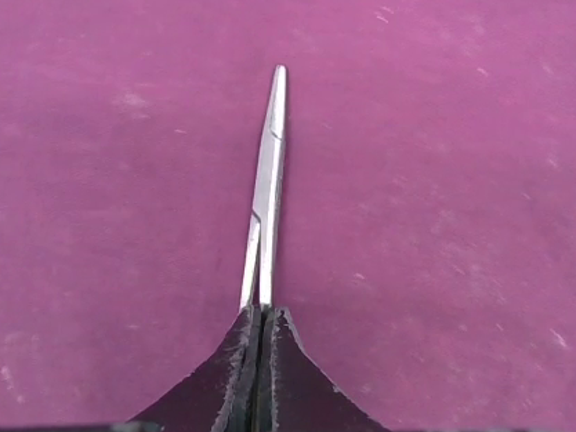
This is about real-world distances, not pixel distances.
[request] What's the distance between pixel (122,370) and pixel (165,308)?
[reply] Roughly 25 mm in a straight line.
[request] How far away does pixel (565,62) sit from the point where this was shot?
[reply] 152 mm or so.
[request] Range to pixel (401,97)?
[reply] I'd say 155 mm.
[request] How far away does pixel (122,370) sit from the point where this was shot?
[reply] Somewhere near 169 mm.
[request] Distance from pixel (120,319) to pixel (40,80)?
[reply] Just about 75 mm.
